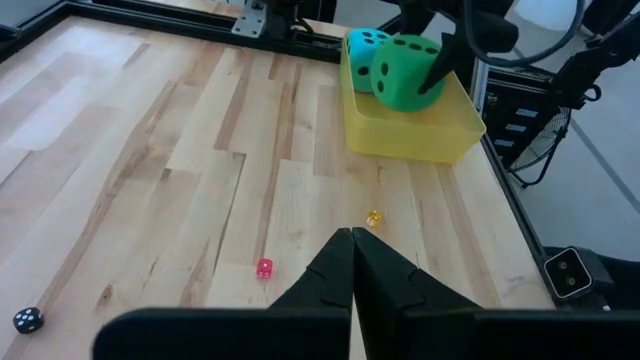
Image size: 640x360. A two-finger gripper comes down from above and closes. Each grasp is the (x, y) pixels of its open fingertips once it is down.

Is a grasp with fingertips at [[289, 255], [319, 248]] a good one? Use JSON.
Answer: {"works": false, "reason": "misses"}

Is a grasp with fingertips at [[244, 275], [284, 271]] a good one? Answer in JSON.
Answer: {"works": true}

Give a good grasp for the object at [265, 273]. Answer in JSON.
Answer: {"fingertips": [[245, 268], [283, 271]]}

